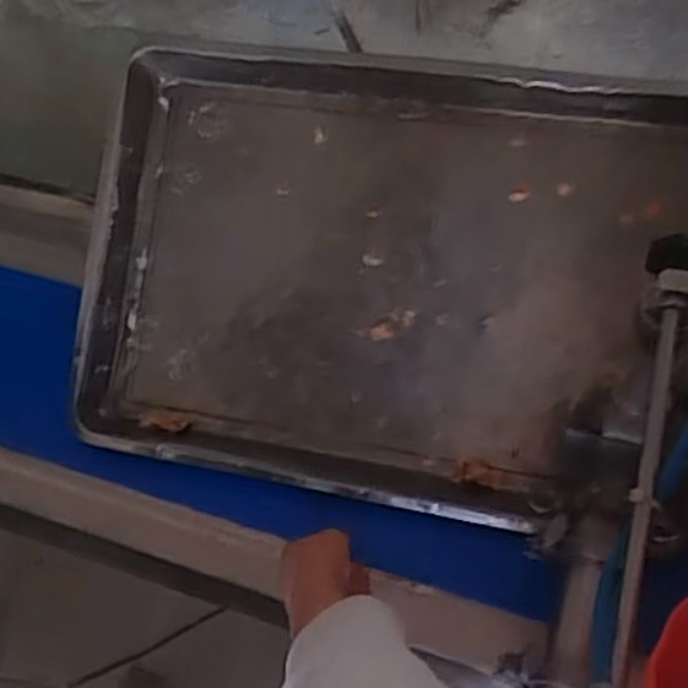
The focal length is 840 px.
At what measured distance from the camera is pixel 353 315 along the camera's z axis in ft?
2.643

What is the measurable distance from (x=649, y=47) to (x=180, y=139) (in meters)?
0.525

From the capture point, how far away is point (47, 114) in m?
1.618

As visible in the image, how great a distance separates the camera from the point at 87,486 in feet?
2.678

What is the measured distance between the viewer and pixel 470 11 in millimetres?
960

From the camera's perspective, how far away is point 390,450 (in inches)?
31.17

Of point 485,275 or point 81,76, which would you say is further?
point 81,76

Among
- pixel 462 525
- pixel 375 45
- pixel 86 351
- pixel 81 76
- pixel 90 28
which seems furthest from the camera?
pixel 81 76

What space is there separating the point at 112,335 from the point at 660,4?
0.670 m

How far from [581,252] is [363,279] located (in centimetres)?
20.3

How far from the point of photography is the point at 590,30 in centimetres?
93.3

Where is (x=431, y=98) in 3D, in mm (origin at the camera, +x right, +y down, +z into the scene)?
(79, -221, 759)

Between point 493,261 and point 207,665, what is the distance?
0.908 metres

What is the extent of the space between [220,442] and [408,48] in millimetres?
544

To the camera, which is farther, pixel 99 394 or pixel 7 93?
pixel 7 93

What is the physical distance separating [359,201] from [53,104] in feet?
3.318

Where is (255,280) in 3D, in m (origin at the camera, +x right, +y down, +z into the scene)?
(-0.087, -0.063, 0.833)

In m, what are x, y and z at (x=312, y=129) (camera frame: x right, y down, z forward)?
(-0.030, -0.205, 0.807)

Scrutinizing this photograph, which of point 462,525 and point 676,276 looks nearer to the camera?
point 676,276

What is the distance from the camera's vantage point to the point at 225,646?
1.370m

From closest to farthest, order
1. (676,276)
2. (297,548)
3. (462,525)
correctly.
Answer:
1. (676,276)
2. (297,548)
3. (462,525)

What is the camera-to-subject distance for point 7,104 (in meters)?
1.614

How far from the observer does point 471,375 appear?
30.68 inches
